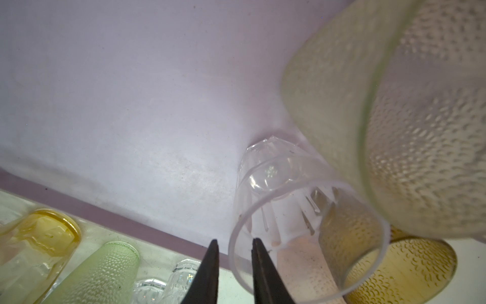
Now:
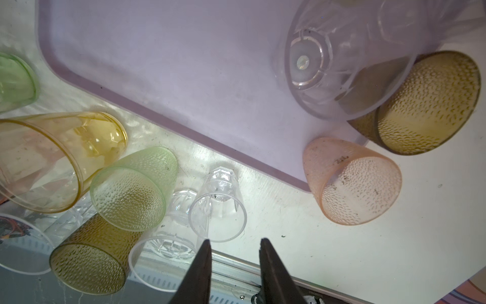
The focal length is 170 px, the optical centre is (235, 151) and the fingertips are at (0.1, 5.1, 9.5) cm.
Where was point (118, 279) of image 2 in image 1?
out of view
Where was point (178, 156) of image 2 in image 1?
[140, 249]
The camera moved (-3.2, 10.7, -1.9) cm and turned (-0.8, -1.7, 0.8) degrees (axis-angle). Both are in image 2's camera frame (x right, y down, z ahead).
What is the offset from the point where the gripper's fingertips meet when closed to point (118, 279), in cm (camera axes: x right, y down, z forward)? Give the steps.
Match in image 1: out of view, so can't triangulate
Estimated depth ≈ 18.6 cm
Right of the camera ≈ -12.8 cm
Down from the camera ≈ 13.1 cm
From the fingertips = (right, down, depth) − fingertips = (-12.8, 13.1, 18.6) − (0.1, 5.1, 9.5) = (-12.9, 8.0, 9.1) cm
Would closing now pinch that exact spot? no
